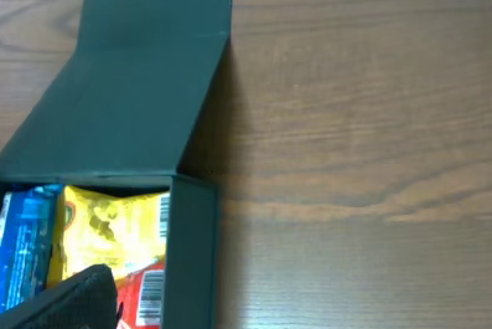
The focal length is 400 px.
Prompt: How far is the box at (102,137) from where the fingertips are (cm)?
Response: 33.0

Prompt: What's the remaining forward stroke to the blue packet at (25,231) (cm)?
Response: 21.8

Prompt: Can you confirm the blue packet at (25,231) lies to the right of the end effector?
Response: No

